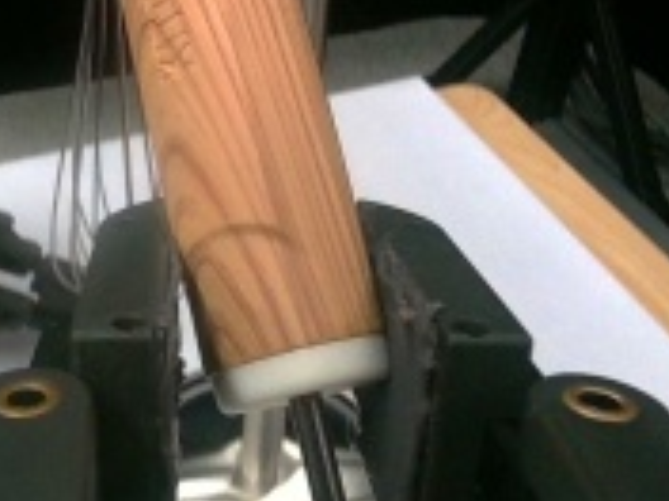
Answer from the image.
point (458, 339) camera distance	8.0 cm
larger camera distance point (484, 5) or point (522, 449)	point (484, 5)
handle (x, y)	(226, 81)
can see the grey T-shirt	false
